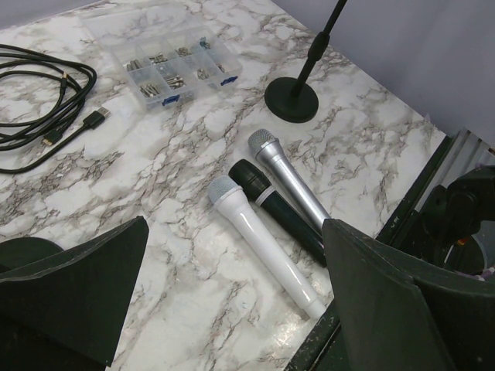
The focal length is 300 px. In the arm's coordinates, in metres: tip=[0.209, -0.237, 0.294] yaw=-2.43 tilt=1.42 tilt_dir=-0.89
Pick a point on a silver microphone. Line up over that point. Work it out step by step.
Silver microphone: pixel (265, 147)
Spot straight below the gripper: (195, 315)
Gap right in the picture: about 0.085 m
Gap up in the picture: about 0.245 m
Picture right, in the arm's axes = (cos(yaw), sin(yaw)) = (cos(-2.43), sin(-2.43)) = (-0.757, -0.653)
Picture up, in the arm's axes = (-sin(yaw), cos(yaw)) = (0.653, -0.757)
Move = gap right * picture right + gap up * picture up = 0.085 * (-0.757, -0.653) + 0.245 * (0.653, -0.757) = (0.096, -0.241) m
Goal = tip + move = (0.209, -0.237) + (0.096, -0.241) = (0.305, -0.478) m
Length of the move = sqrt(0.096^2 + (-0.241)^2) = 0.259 m
Lined up already (within 0.02 m)? 0.259 >= 0.02, so no
